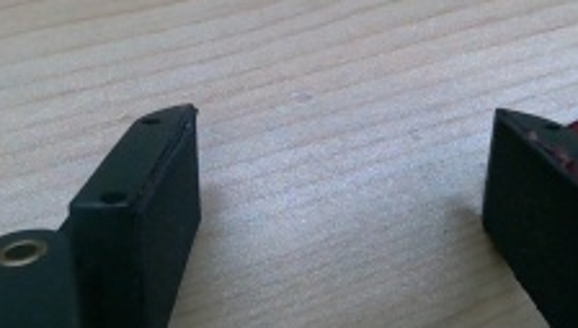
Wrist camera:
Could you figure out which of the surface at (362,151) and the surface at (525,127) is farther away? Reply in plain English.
It would be the surface at (362,151).
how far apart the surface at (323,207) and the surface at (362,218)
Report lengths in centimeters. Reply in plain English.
Estimated: 0.8 centimeters.
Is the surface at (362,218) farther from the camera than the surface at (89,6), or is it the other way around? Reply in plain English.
My answer is the surface at (89,6).
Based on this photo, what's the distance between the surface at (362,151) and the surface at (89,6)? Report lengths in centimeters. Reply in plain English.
About 7.3 centimeters, straight-line.
